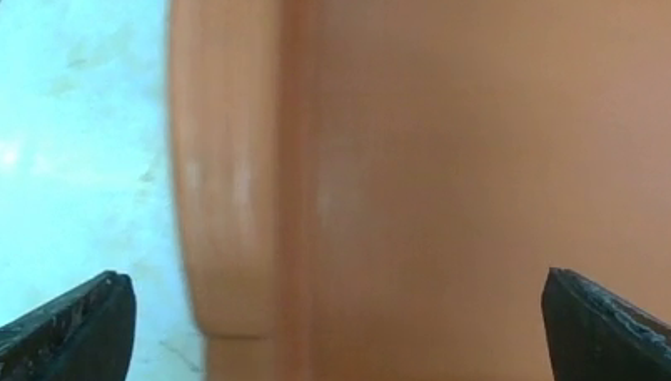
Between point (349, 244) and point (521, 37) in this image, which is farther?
point (521, 37)

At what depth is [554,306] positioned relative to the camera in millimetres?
141

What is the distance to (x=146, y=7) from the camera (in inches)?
10.58

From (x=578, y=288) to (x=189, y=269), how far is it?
0.082 meters

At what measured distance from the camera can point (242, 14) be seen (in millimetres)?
165

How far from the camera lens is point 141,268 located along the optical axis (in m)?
0.260

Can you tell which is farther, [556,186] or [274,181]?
[556,186]

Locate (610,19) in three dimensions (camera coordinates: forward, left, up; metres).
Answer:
(0.307, -0.119, 0.074)

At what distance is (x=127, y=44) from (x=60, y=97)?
0.100 feet

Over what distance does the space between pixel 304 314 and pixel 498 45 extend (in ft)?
0.440

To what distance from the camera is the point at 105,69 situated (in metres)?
0.264

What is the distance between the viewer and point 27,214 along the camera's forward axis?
9.99 inches

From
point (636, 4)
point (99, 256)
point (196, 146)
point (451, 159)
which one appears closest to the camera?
point (196, 146)

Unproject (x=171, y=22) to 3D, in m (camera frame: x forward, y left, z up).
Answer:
(0.165, 0.037, 0.038)

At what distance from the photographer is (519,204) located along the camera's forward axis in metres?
0.291

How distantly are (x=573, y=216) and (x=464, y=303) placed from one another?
0.196 feet

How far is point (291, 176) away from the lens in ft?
0.877

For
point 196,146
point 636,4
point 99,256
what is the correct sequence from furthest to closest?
point 636,4, point 99,256, point 196,146

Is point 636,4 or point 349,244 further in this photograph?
point 636,4

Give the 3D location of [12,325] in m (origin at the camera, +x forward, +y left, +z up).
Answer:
(0.113, 0.050, -0.021)

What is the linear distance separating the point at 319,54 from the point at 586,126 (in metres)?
0.116

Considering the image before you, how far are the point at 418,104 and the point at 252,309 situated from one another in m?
0.148

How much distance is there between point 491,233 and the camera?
0.287 m
